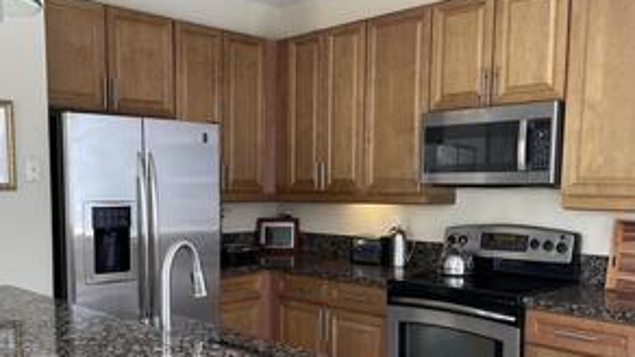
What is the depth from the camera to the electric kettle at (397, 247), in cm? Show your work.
Edge pixels: (393, 226), (400, 269)
Physical size across the line of sight ≈ 27.4 cm
Size in pixels = √((400 − 393)² + (269 − 226)²) = 44 px
Focal length ≈ 650 px
Depth = focal length × physical size ÷ size in pixels = 650 × 27.4 ÷ 44 = 404.8 cm
